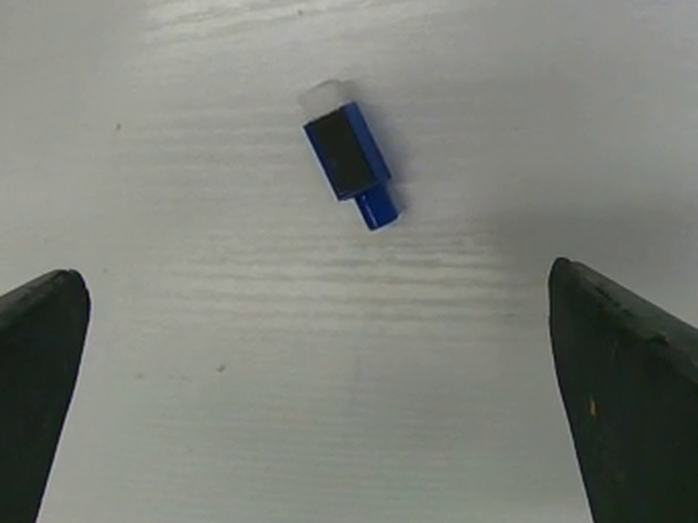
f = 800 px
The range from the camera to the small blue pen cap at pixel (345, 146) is 206 millimeters.
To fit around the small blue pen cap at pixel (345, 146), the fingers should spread 15 millimeters.
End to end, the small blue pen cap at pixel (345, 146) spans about 41 millimeters.
